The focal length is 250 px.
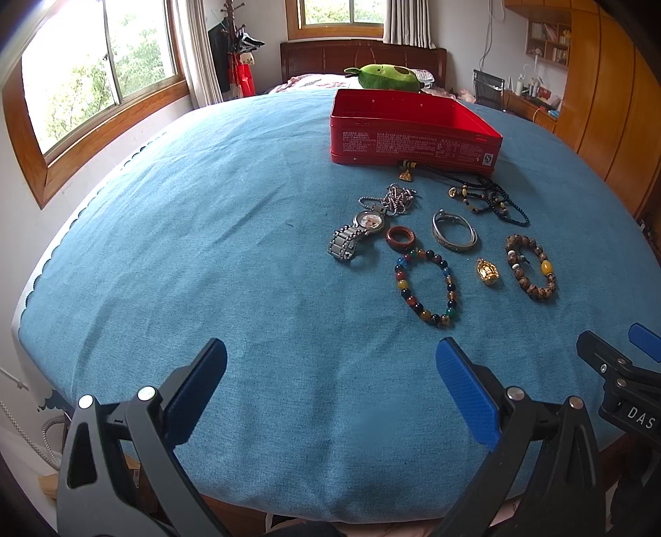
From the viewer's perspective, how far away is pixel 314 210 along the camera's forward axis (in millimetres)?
263

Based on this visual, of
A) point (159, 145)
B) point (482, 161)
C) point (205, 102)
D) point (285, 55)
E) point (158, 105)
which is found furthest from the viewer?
point (285, 55)

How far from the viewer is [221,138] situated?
440 mm

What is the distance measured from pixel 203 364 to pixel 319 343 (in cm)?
10.1

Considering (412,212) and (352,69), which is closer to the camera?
(412,212)

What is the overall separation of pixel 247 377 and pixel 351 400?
7.3 cm

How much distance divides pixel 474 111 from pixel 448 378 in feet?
2.65

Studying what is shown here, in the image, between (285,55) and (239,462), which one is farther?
(285,55)

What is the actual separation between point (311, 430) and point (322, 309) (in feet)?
0.29

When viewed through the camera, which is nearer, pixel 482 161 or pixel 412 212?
pixel 412 212

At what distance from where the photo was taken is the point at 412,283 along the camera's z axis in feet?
0.67

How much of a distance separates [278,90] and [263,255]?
2478 mm

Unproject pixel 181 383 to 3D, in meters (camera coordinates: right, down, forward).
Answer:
(-0.051, 0.038, 0.069)

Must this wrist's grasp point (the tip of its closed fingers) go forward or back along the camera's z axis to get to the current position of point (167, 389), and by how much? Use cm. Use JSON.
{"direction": "back", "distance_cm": 6.5}

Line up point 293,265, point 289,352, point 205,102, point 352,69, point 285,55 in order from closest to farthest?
point 289,352
point 293,265
point 352,69
point 205,102
point 285,55

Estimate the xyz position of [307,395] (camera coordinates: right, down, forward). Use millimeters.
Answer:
(-16, 80, 151)

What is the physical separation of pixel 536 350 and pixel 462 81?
126.29 inches

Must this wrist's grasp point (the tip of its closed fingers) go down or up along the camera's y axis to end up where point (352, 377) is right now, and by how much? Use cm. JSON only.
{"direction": "down", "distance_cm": 3.6}

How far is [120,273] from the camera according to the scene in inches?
8.72

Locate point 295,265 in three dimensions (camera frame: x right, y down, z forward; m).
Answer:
(-0.031, -0.005, 0.219)

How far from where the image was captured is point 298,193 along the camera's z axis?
0.931ft

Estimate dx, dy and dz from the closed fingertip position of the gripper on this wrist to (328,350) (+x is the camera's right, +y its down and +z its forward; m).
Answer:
(-0.002, 0.020, 0.041)

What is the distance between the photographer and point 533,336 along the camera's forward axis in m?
0.16

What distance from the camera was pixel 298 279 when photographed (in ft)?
0.69

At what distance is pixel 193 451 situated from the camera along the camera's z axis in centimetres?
12.2

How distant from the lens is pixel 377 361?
0.17 metres

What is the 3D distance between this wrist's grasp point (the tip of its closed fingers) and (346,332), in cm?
5.1
